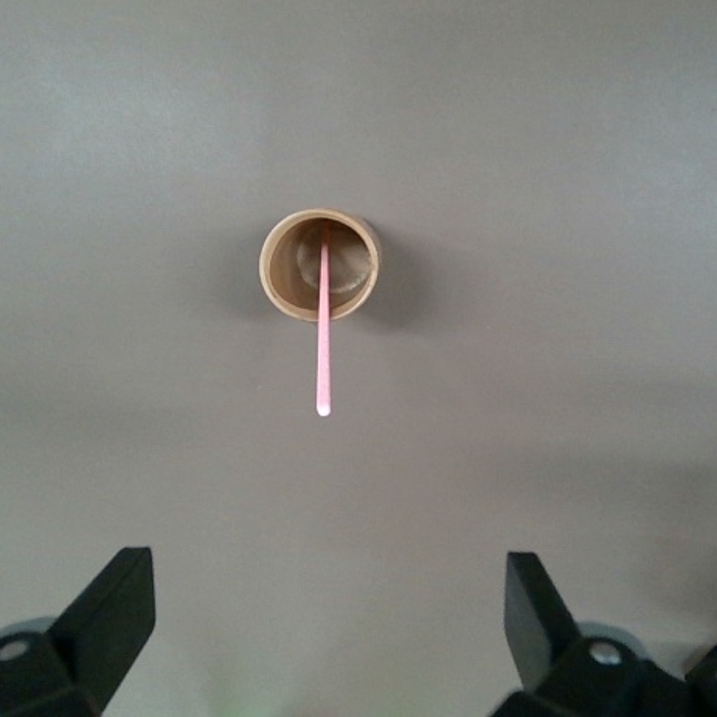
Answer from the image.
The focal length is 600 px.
Question: Robot, how far forward along the approach axis is the tan cup from your fingertips? [inches]
Answer: 13.1

Question: How far should the hand move laterally to line up with the tan cup? [inches] Positive means left.
Answer: 2.3

